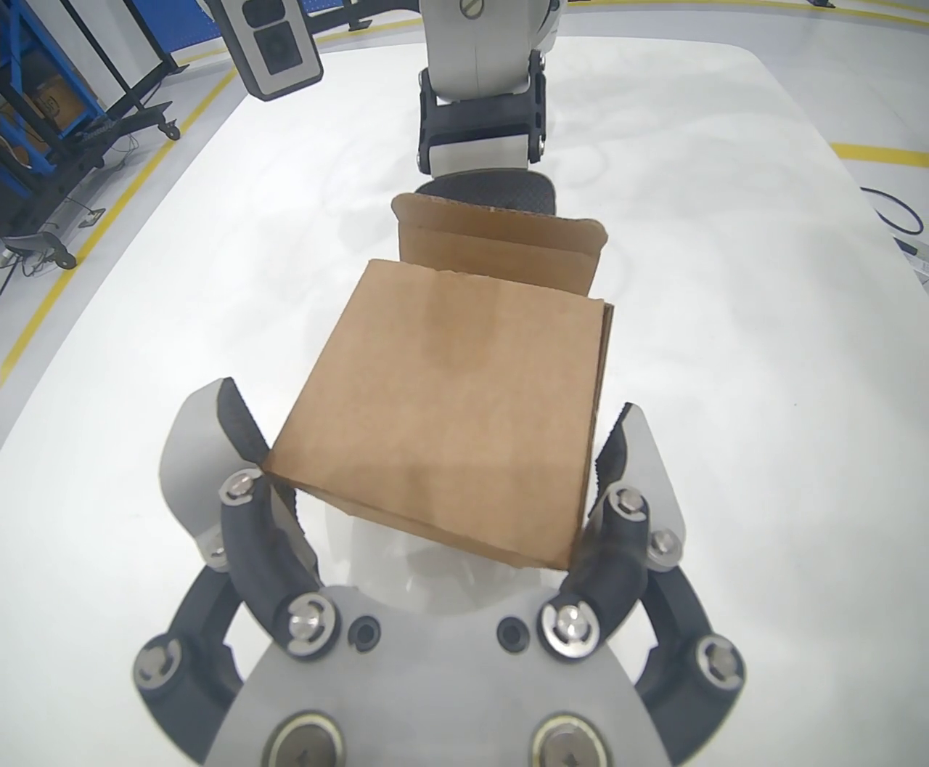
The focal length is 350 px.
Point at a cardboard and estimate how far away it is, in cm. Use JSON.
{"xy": [443, 414], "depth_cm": 9.4}
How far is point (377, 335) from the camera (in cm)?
10.8
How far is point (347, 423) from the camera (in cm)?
9.6
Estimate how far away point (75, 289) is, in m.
1.332
